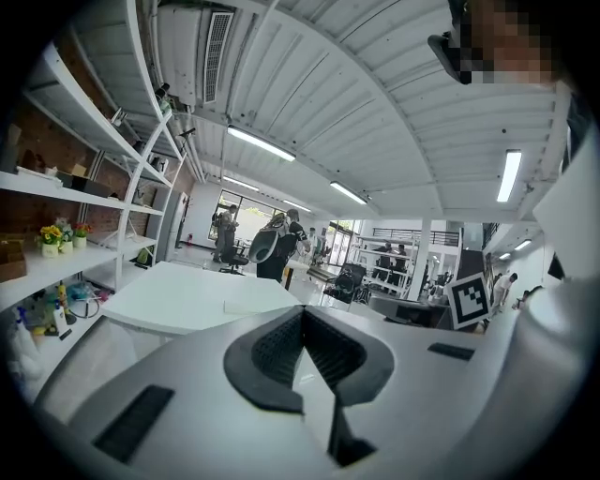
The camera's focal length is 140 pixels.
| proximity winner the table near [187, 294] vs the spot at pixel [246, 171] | The table near [187, 294] |
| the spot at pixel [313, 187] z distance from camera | 4.18 m |
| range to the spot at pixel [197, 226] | 4.44 m |
